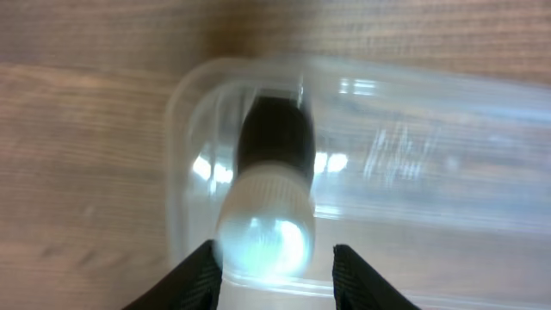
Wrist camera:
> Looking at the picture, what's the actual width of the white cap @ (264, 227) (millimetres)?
about 27 mm
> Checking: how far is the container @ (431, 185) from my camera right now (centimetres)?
about 20.6 cm
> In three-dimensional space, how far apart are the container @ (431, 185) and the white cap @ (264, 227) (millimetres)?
about 175 mm
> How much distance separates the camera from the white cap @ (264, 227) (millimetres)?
about 76 mm
